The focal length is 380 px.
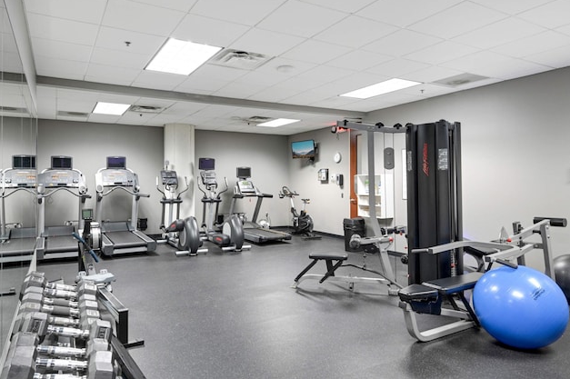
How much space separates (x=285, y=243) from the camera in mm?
8364

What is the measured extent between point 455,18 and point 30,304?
3880 millimetres

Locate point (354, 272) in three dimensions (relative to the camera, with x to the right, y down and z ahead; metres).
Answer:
(1.04, 1.25, 5.70)

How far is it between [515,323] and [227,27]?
3426mm

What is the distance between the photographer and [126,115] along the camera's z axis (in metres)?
7.59

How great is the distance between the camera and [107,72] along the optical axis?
4822 millimetres

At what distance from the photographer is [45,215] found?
26.2ft

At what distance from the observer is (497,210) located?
5.37 meters

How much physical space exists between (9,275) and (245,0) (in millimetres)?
2410

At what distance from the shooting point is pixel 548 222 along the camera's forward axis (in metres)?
3.90

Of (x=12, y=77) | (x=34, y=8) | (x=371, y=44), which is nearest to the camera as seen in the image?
(x=12, y=77)

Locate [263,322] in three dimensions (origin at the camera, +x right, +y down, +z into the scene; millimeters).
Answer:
(-213, 1294, 3685)

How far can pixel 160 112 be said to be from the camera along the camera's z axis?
7134 millimetres

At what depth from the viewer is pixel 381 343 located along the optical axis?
10.5 feet

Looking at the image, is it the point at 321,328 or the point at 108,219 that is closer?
the point at 321,328

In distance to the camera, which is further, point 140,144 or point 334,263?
point 140,144

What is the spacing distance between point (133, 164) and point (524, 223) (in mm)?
7858

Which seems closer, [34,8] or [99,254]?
[34,8]

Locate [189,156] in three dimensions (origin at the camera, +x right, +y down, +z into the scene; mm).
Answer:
(-2184, -748, 8641)

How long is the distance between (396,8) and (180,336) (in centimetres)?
334

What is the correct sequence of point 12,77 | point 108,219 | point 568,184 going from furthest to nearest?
1. point 108,219
2. point 568,184
3. point 12,77

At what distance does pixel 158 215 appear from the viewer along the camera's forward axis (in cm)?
917

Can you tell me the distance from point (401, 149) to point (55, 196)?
7.14m
